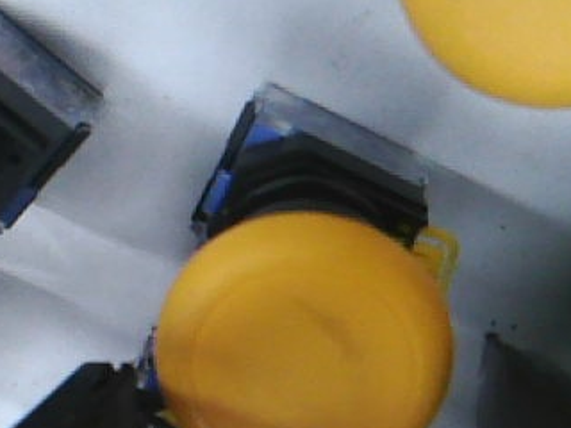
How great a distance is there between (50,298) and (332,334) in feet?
0.336

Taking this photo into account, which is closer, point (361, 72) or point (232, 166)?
point (232, 166)

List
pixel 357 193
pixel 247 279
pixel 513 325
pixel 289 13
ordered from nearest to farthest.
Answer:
pixel 247 279, pixel 357 193, pixel 289 13, pixel 513 325

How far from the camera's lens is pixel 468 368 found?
0.640 feet

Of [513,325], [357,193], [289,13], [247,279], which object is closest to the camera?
[247,279]

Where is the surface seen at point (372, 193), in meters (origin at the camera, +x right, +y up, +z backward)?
(0.015, 0.003, -0.146)

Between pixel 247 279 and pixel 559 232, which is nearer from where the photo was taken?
pixel 247 279

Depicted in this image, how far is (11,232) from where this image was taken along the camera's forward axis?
189mm

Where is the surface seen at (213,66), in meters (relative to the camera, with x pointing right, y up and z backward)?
(-0.014, 0.029, -0.175)

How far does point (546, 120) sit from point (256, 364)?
0.094m

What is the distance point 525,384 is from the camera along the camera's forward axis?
110 millimetres

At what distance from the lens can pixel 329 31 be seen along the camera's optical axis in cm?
17.1

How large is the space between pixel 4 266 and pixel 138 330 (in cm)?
3.2

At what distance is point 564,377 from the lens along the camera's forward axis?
0.358 feet

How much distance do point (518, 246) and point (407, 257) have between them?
0.082m

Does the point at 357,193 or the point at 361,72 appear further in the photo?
the point at 361,72

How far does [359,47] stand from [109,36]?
0.049m

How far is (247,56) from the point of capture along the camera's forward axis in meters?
0.174

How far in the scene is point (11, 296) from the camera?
194mm

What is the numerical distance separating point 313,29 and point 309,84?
11mm

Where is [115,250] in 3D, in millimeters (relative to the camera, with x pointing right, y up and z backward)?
(-37, -8, -189)

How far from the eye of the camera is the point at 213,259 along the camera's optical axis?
109 mm

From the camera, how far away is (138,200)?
7.28 inches
